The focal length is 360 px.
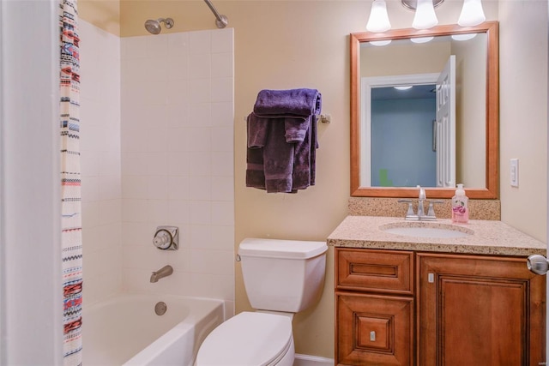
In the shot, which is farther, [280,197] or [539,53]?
[280,197]

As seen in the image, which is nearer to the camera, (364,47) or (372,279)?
(372,279)

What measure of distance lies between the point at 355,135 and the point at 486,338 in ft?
3.53

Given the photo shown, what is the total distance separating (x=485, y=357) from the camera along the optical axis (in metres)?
1.21

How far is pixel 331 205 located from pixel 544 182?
3.15 ft

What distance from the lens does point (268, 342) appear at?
57.4 inches

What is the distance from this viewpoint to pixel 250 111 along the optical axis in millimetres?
2031

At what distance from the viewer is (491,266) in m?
1.21

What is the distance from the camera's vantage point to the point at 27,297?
11.8 inches

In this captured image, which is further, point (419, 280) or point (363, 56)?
point (363, 56)

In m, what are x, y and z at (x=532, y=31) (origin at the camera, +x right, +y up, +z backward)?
(0.93, 0.55, -1.28)

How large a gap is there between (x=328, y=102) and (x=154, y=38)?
3.72ft

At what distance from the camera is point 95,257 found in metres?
2.05

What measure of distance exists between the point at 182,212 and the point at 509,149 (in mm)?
1722

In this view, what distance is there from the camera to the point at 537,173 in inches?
49.5

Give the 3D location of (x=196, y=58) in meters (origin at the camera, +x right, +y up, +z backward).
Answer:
(-0.46, 0.73, -2.09)

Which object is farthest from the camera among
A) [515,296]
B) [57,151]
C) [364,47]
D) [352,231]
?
[364,47]

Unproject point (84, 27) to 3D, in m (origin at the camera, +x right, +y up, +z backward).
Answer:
(-1.03, 0.85, -1.93)

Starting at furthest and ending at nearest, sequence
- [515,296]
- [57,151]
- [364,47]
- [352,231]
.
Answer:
[364,47], [352,231], [515,296], [57,151]

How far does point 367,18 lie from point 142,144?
4.84 ft

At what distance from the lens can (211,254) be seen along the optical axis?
6.92 ft

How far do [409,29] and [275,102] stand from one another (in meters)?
0.79

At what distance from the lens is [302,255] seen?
1.71 metres
